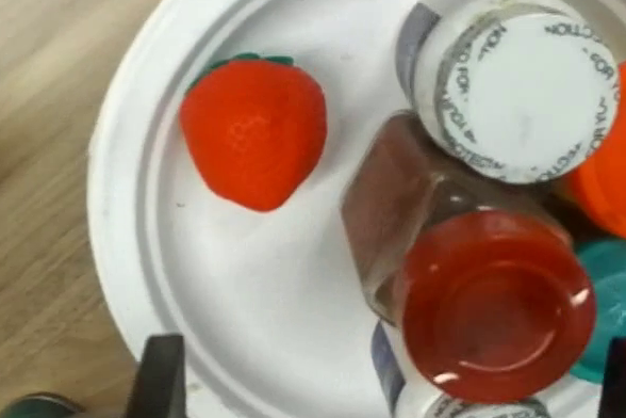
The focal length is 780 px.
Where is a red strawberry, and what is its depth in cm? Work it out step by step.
Location: (252, 134)
Endpoints: (203, 183), (303, 70)
Size in the image = √((303 − 203)² + (183 − 70)²) = 151 px
Actual size ≈ 4.5 cm
Distance from the camera = focal length × actual size ÷ size in the image = 780 × 4.5 ÷ 151 = 23.2 cm
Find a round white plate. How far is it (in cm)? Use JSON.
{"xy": [265, 316], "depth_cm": 29.4}
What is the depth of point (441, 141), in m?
0.189
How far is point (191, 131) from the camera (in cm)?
24.1
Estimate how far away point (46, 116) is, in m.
0.270
